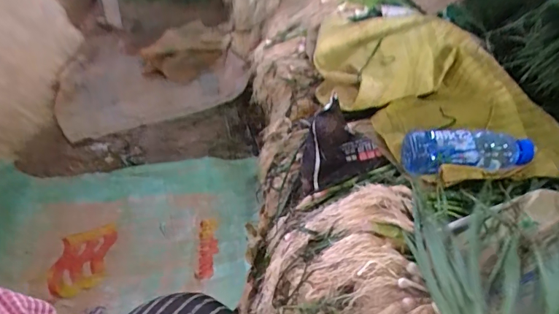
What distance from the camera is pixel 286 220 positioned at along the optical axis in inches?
31.26

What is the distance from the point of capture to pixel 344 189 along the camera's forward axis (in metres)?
0.767

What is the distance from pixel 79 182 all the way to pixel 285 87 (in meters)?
0.660

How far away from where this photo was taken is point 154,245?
3.420 feet

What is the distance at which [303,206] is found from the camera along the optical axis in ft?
2.591

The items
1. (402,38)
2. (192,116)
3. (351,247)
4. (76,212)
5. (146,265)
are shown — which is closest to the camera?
(351,247)

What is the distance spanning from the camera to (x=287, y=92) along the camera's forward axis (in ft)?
3.669

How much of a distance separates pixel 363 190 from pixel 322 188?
155 mm

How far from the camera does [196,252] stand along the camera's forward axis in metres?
0.998

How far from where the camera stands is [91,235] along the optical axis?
1.060 meters

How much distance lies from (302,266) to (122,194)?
728 mm

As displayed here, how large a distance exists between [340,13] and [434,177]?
0.527 m

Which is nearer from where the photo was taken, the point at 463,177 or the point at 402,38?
the point at 463,177

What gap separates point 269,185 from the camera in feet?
3.073

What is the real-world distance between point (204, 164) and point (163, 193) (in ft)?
0.576

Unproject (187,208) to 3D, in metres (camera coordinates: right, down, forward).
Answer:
(-0.255, 0.143, 1.153)

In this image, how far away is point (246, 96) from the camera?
1535 mm

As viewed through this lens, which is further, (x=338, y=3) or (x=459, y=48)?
(x=338, y=3)

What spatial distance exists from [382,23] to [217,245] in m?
0.689

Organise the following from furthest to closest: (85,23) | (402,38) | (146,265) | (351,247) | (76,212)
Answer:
1. (85,23)
2. (76,212)
3. (146,265)
4. (402,38)
5. (351,247)

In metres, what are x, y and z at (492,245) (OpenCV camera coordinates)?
(0.277, 0.115, 0.537)

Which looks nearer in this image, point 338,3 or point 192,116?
point 338,3

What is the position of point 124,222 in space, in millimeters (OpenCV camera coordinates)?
(-423, 178, 1130)
